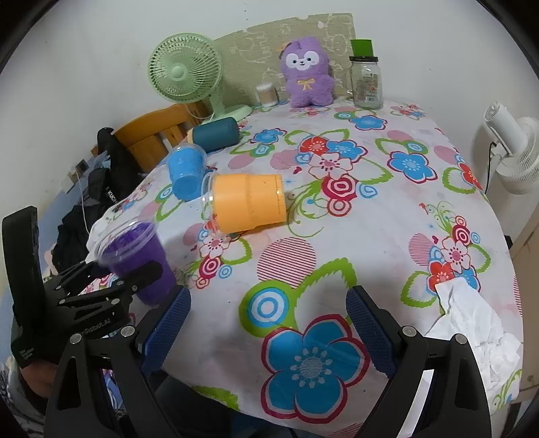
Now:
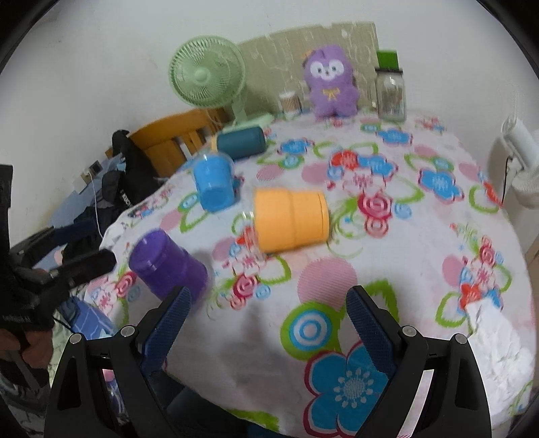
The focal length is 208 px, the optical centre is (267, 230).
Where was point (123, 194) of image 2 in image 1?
[109, 191]
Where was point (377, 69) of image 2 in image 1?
[352, 58]
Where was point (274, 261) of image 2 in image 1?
[236, 243]
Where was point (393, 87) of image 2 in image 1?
[368, 75]
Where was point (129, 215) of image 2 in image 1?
[113, 210]
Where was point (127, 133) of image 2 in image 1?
[111, 131]
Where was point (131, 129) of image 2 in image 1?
[116, 127]
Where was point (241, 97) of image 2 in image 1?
[219, 91]
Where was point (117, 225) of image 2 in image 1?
[102, 221]
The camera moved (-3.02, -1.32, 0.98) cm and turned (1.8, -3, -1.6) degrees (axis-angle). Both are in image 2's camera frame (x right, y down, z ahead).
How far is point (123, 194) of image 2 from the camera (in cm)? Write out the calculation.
In image 1: (109, 191)
Lens distortion: too large to triangulate
Depth ≈ 82.8 cm
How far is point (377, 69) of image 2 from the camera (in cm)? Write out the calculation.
In image 1: (352, 58)
Lens distortion: too large to triangulate
Depth ≈ 32.4 cm
